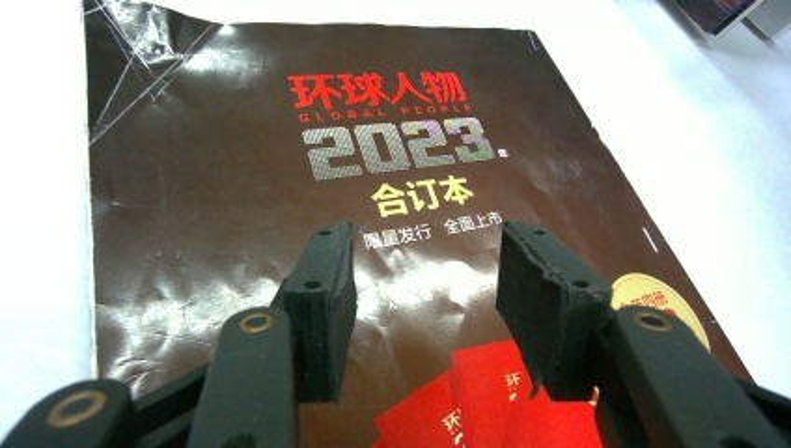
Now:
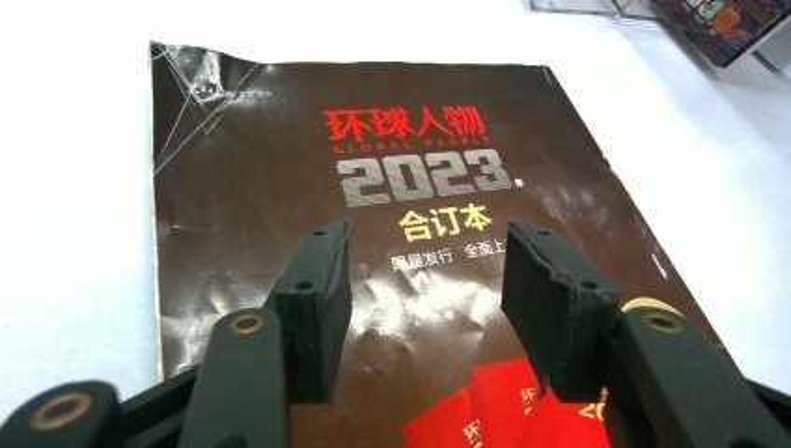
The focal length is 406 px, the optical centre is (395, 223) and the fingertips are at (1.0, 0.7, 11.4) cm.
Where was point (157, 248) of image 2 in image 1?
[92, 228]
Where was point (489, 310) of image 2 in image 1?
[471, 291]
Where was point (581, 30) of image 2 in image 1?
out of view
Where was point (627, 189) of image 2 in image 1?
[617, 160]
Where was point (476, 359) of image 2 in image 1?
[457, 343]
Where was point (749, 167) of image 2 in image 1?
[740, 135]
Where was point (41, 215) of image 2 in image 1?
out of view
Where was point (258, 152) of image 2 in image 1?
[213, 120]
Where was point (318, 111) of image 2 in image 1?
[281, 75]
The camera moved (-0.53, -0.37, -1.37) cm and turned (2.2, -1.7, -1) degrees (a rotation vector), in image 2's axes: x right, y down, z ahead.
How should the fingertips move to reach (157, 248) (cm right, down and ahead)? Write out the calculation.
Match in image 1: (92, 228)
Lens distortion: small
With the camera's turn undone = (92, 228) rotated by (-2.2, 1.7, 1) degrees = (110, 238)
Shift in x = 110 − 157 = -47 px
Pixels from centre = 110 − 395 = -285 px
Depth = (focal length × move right − pixels from centre × move ahead) / shift = (406 × (-0.53) − (-285) × (-1.37)) / (-47) = (-215.18 − 390.45) / (-47) = -605.63 / (-47) = 12.9 cm
Right of the camera = (x − centre x) × depth / focal length = (157 − 395) × 12.9 / 406 = -7.6 cm
Down from the camera = (y − centre y) × depth / focal length = (248 − 223) × 12.9 / 406 = 0.8 cm
Offset = (right, down, depth) − fingertips = (-7.6, 0.8, 12.9) − (1.0, 0.7, 11.4) = (-8.6, 0.1, 1.5) cm
Would the fingertips close on that exact spot? no
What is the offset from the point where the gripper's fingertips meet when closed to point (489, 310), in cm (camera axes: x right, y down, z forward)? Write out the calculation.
Match in image 1: (471, 291)
Lens distortion: small
With the camera's turn undone = (471, 291) rotated by (-2.2, 1.7, 1) degrees = (483, 309)
Shift in x = 483 − 489 = -6 px, too small to triangulate
Depth by eye ≈ 15.0 cm
Right of the camera = (x − centre x) × depth / focal length = (489 − 395) × 15.0 / 406 = 3.5 cm
Down from the camera = (y − centre y) × depth / focal length = (310 − 223) × 15.0 / 406 = 3.2 cm
Offset = (right, down, depth) − fingertips = (3.5, 3.2, 15.0) − (1.0, 0.7, 11.4) = (2.5, 2.5, 3.6) cm
Would the fingertips close on that exact spot? no
